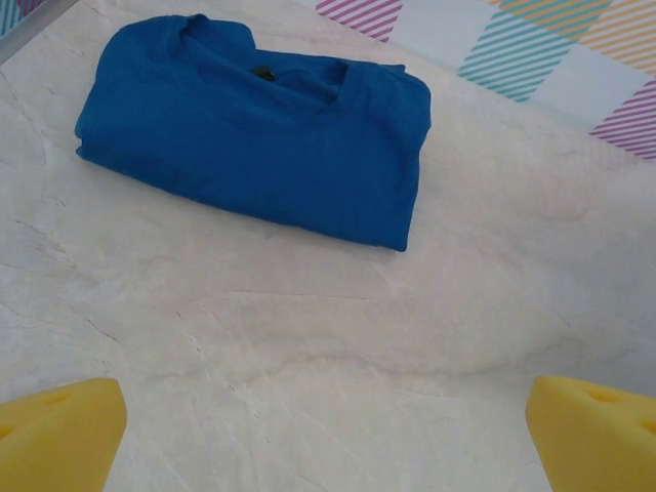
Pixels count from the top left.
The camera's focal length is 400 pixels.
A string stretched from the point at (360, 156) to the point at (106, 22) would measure twenty-seven centimetres.
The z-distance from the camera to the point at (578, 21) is thirty-eight centimetres.
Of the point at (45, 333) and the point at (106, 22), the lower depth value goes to the point at (45, 333).
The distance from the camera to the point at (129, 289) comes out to twenty-seven centimetres.
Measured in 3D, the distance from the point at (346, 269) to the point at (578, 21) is thirty-three centimetres.
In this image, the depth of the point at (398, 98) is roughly thirty-four centimetres.
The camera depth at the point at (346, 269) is thirty-one centimetres.
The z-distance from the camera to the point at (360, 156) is thirty-two centimetres.
